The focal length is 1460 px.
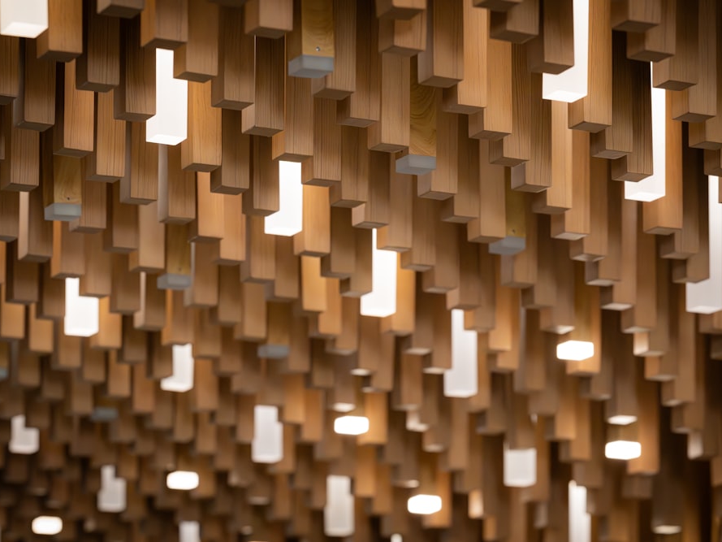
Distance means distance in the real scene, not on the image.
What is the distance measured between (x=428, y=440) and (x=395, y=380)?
36 cm

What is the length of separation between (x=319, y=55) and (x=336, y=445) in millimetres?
2704

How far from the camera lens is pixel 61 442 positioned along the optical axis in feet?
19.1

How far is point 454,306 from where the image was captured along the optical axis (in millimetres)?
4178

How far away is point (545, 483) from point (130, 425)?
161 cm

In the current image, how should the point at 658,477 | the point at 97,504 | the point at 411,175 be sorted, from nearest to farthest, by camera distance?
the point at 411,175, the point at 658,477, the point at 97,504

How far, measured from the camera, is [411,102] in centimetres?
337

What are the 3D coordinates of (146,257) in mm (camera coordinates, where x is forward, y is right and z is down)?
(3981, -583, -35)

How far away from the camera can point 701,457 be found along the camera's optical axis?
16.2ft

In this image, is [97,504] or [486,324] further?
[97,504]

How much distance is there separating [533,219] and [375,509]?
2126 mm

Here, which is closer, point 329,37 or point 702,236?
point 329,37

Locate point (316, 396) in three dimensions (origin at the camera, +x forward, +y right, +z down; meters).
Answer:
(5.31, -0.16, 0.46)

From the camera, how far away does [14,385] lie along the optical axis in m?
5.40

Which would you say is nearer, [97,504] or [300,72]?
[300,72]

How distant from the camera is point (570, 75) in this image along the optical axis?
314cm

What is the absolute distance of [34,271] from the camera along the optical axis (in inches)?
170

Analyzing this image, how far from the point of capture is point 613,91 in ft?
11.0

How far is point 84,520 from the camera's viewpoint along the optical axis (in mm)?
6717

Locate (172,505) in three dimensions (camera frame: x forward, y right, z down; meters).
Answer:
(6.26, -0.81, 1.00)

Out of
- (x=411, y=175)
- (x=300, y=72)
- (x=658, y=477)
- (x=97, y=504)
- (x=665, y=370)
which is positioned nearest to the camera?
(x=300, y=72)

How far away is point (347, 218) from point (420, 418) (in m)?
1.34

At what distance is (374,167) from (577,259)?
0.72 metres
